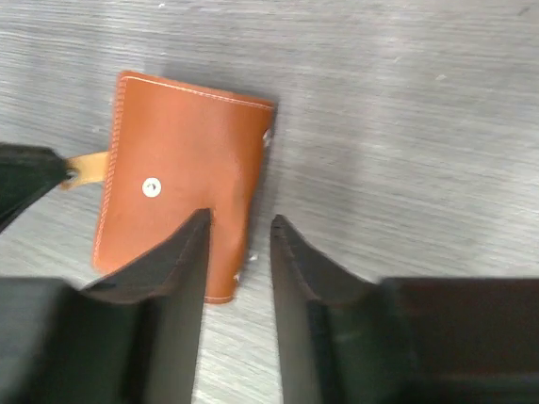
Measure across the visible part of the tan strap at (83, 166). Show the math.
Actual size: about 1.6 cm
Edge pixels: (81, 155), (87, 183)
Apparent size = sqrt((87 - 81)^2 + (183 - 155)^2) = 29 px
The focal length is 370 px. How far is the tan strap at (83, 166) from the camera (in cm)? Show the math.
Distance from the camera = focal length * actual size / apparent size = 370 * 1.6 / 29 = 20.4 cm
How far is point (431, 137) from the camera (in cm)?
15.5
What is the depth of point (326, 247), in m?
0.180
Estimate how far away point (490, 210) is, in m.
0.150
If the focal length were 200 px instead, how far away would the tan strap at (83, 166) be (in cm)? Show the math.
Distance from the camera = focal length * actual size / apparent size = 200 * 1.6 / 29 = 11.0 cm
